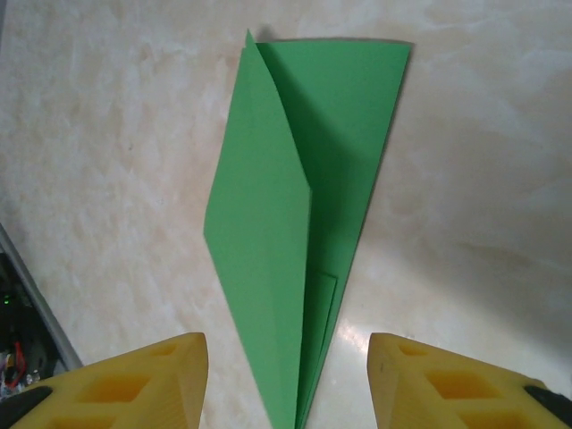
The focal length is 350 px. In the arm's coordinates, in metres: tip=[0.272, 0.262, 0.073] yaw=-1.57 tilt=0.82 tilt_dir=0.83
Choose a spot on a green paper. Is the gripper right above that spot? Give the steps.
Green paper: at (313, 105)
Where the gripper would land: (383, 312)
Error right in the picture ~ -0.029 m
Error up in the picture ~ 0.091 m
Picture right, in the arm's axes = (cos(yaw), sin(yaw)) = (cos(-1.57), sin(-1.57)) = (0.001, -1.000)
Picture up, in the arm's axes = (-sin(yaw), cos(yaw)) = (1.000, 0.001)
Move = error right * picture right + error up * picture up = -0.029 * (0.001, -1.000) + 0.091 * (1.000, 0.001) = (0.091, 0.029) m
New position = tip + move = (0.272, 0.262) + (0.091, 0.029) = (0.363, 0.291) m
Distance to move = sqrt(0.091**2 + 0.029**2) = 0.096 m
Lined up (within 0.02 m)? 0.096 >= 0.02, so no
